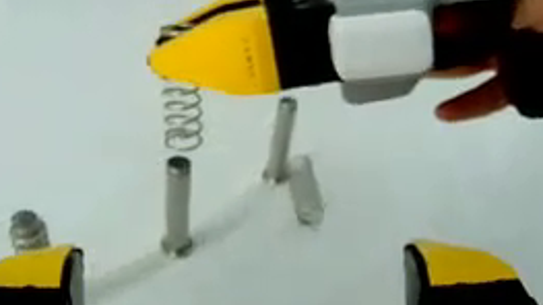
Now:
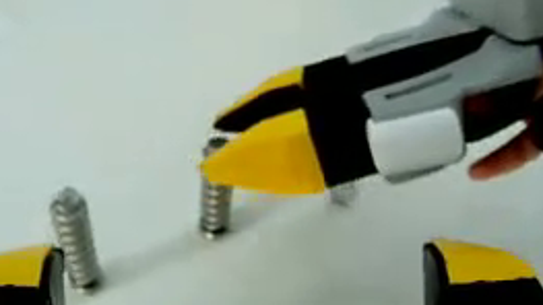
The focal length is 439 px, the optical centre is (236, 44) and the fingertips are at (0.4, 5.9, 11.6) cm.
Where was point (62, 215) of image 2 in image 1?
[22, 238]
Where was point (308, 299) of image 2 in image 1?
out of view
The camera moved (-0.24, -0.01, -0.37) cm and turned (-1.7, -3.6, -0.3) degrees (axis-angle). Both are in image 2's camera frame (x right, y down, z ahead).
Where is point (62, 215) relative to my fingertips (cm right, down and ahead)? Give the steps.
Match in image 1: (22, 238)
Lens distortion: too large to triangulate
Depth by eye ≈ 15.0 cm
Right of the camera ≈ -6.7 cm
Down from the camera ≈ 6.6 cm
From the fingertips = (right, down, depth) - fingertips = (-6.7, 6.6, 15.0) - (0.4, 5.9, 11.6) = (-7.1, 0.7, 3.4) cm
If I closed now, would that point be between the fingertips? no
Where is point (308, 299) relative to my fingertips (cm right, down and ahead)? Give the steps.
Match in image 1: out of view, so can't triangulate
Depth by eye ≈ 17.9 cm
Right of the camera ≈ 3.4 cm
Down from the camera ≈ 12.0 cm
From the fingertips = (right, down, depth) - fingertips = (3.4, 12.0, 17.9) - (0.4, 5.9, 11.6) = (3.0, 6.1, 6.3) cm
If I closed now, would that point be between the fingertips? no
